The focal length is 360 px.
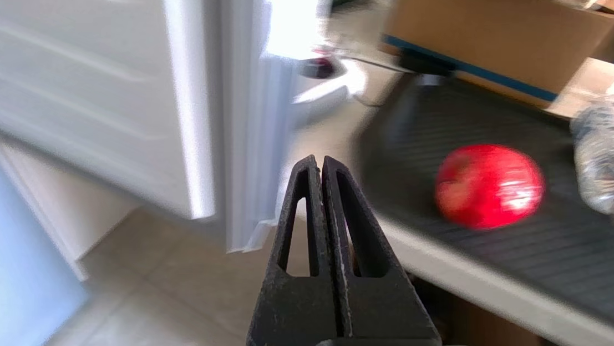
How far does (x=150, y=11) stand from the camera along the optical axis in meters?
0.21

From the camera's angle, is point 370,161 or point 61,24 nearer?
point 61,24

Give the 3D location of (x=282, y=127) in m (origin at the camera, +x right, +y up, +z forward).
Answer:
(-0.022, 0.040, 0.310)

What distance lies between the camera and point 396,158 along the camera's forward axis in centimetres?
41.2

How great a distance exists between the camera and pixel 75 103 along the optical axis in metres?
0.30

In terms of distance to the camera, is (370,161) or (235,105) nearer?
(235,105)

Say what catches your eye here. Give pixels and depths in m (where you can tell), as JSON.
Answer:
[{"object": "plastic bottle", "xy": [607, 162], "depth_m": 0.410}, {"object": "black tray", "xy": [561, 245]}]

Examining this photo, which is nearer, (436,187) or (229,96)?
(229,96)

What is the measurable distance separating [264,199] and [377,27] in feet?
1.60

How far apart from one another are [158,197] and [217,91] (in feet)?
0.46

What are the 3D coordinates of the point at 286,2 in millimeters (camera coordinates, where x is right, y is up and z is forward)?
(-14, 114, 239)

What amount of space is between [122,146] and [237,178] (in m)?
0.11

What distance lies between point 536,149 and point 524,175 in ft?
0.58

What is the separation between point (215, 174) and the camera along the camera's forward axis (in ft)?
1.01

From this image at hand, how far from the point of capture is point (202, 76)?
24.8 cm

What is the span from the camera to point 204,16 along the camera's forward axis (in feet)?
0.73

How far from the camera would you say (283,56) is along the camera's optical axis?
26.5 centimetres

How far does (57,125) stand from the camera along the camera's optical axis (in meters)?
0.33
